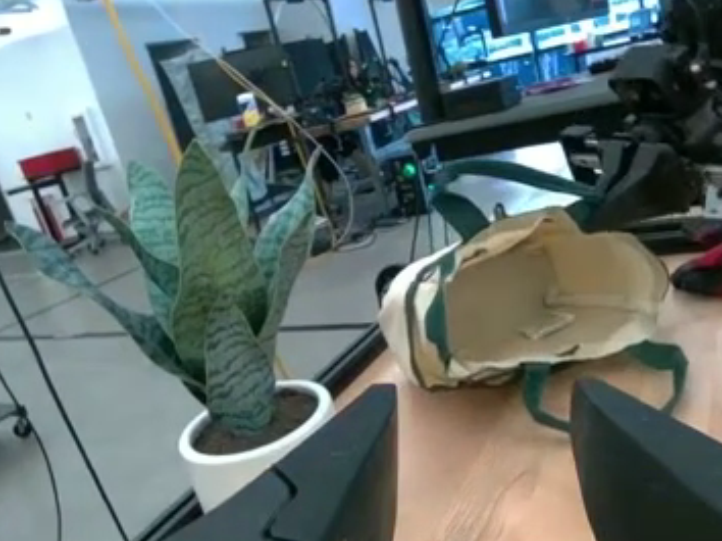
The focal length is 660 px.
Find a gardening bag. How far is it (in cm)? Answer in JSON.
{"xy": [531, 299], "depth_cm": 54.7}
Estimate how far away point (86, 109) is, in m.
5.50
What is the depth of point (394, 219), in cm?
506.0
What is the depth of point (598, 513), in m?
0.09
